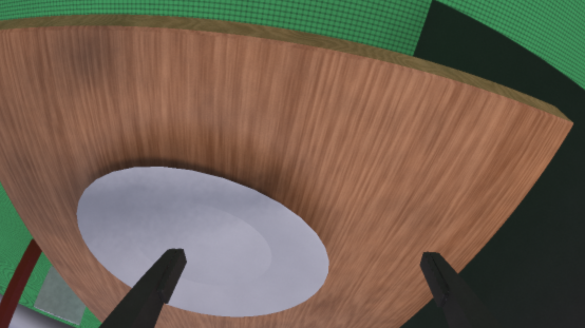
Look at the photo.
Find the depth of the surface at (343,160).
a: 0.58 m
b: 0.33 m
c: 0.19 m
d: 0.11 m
c
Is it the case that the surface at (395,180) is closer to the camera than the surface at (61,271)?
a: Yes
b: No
a
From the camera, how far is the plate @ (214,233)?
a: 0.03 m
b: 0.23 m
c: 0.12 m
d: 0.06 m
b
